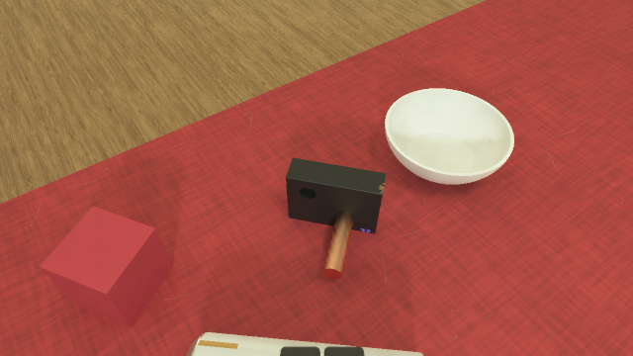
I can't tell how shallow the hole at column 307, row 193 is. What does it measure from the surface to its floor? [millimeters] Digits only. 8
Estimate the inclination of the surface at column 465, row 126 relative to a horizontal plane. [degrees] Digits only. 48
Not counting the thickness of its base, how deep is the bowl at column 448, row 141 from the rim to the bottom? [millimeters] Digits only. 33
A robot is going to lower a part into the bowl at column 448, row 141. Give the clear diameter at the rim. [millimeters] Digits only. 101
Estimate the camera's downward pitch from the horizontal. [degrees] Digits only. 49
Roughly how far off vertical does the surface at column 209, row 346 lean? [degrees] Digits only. 63
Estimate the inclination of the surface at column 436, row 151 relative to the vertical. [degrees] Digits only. 90
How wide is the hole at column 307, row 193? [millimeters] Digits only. 12
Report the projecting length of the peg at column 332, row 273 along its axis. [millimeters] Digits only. 51
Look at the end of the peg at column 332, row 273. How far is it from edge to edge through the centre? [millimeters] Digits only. 14
